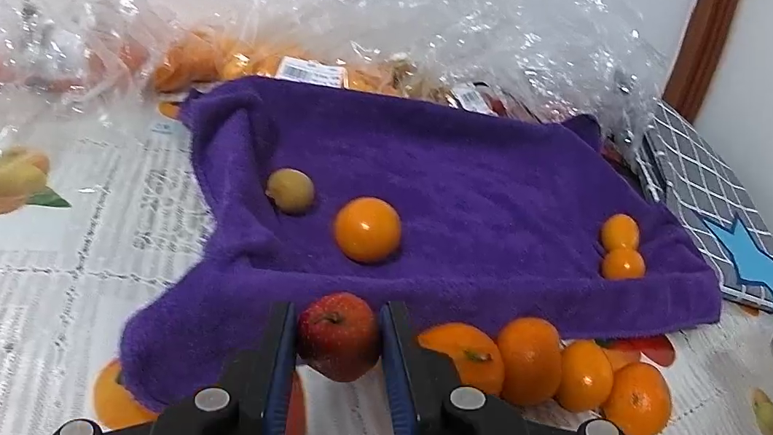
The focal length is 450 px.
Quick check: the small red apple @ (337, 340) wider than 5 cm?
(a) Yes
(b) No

b

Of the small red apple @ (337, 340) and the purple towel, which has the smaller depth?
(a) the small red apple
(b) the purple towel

a

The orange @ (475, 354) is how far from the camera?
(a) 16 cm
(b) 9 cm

a

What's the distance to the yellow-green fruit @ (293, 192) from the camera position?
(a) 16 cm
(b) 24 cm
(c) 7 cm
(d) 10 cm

b

